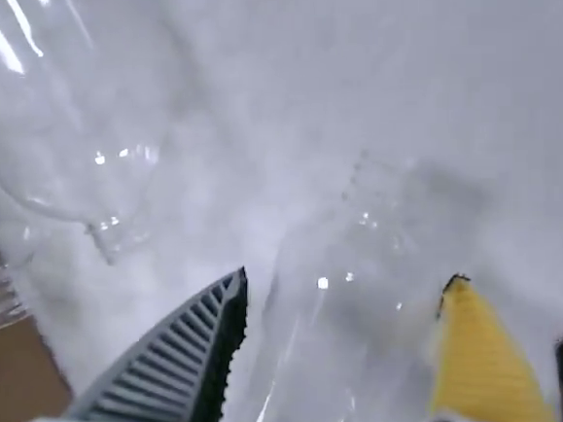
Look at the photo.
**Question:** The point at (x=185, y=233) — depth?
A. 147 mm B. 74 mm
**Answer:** A. 147 mm

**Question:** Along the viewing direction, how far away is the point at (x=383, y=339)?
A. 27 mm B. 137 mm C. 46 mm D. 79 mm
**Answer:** B. 137 mm

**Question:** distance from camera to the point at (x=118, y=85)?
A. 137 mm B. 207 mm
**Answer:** A. 137 mm

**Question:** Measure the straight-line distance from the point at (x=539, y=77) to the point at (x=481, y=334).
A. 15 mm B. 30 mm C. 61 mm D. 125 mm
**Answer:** C. 61 mm

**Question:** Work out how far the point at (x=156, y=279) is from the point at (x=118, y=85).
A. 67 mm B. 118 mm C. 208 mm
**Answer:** A. 67 mm

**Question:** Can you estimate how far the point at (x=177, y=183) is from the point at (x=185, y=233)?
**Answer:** 18 mm

